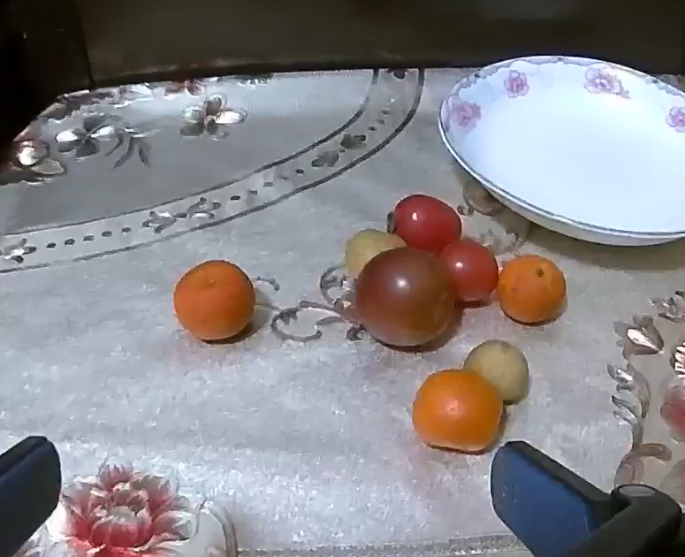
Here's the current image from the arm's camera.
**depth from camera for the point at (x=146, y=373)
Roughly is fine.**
About 27 cm.

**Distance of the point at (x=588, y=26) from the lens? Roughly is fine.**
About 43 cm.

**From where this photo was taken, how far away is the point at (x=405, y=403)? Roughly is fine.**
About 26 cm.

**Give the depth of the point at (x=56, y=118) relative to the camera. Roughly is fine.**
About 42 cm.

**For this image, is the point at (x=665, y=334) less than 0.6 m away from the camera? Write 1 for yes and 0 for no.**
1

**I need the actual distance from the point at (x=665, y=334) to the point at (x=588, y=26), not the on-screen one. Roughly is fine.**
About 25 cm.

